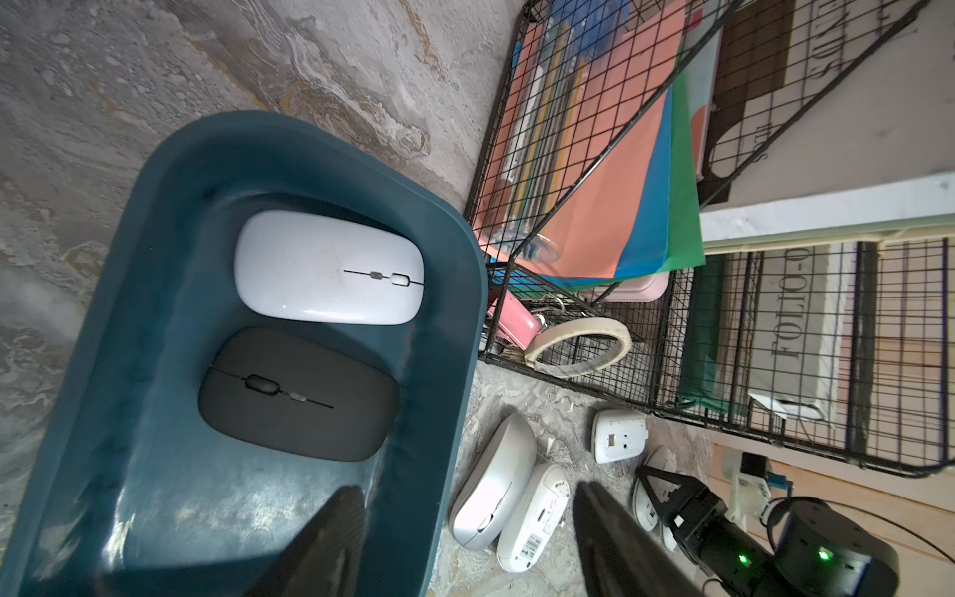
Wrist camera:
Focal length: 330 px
For the tape roll and the white mouse at <320, 268>, which is farther from the gripper's fingertips?
=> the tape roll
To come in line with the stationary gripper, must the grey mouse at <286, 394> move to the left? Reply YES or NO.
=> NO
Would the fingertips overshoot the level of the grey mouse at <286, 394> were the gripper moved 20 centimetres forward along its axis? Reply YES or NO.
=> YES
Looking at the frame, which way is the white mouse at <320, 268> from the grey mouse at <286, 394>, up or down?
=> up
